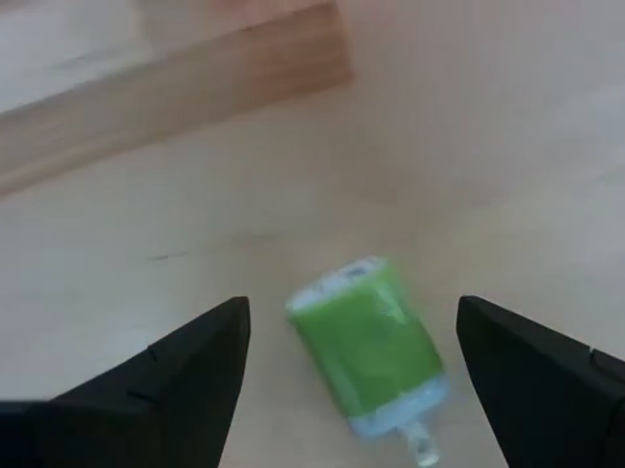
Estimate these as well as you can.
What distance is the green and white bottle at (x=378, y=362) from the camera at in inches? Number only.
3.8

